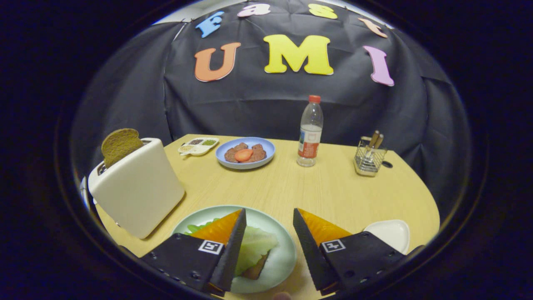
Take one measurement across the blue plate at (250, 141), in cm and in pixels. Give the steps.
True size ≈ 21.2 cm
Edges: (215, 153), (274, 153)
Size in pixels = 274 - 215 = 59 px
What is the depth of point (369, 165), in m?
0.337
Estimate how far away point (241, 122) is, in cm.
73.6
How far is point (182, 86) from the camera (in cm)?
63.6
